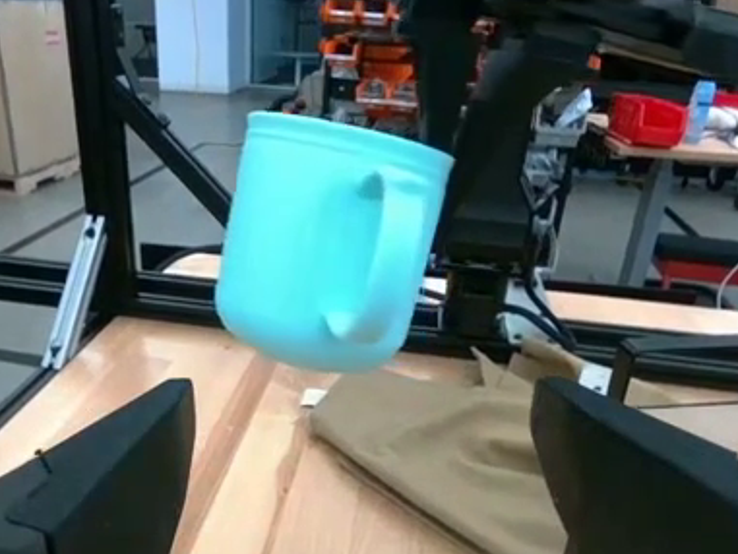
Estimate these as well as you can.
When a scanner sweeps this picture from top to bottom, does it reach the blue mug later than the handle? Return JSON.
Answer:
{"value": "no"}
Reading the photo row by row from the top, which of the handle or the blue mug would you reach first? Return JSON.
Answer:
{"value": "the blue mug"}
